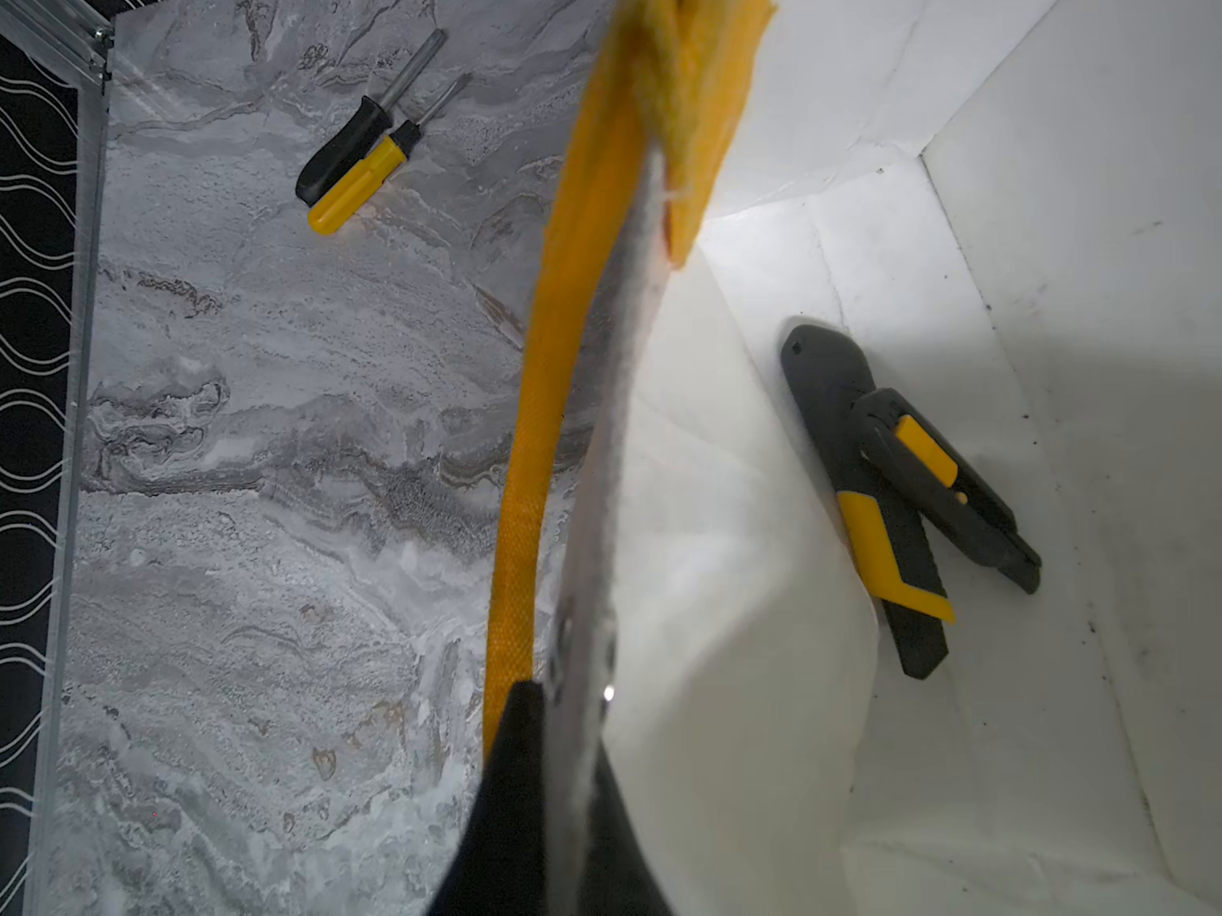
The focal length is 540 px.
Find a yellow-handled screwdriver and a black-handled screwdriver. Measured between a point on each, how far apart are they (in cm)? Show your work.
Yellow-handled screwdriver: at (365, 177), depth ≈ 34.2 cm
Black-handled screwdriver: at (370, 122), depth ≈ 34.7 cm
Offset in the image plane ≈ 3.6 cm
Depth offset = 34.7 − 34.2 = 0.5 cm
Total distance = √(offset in the image plane² + depth offset²) = √(3.6² + 0.5²) = 3.6 cm
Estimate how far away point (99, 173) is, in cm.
41.3
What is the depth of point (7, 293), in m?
0.386
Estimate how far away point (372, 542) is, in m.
0.309
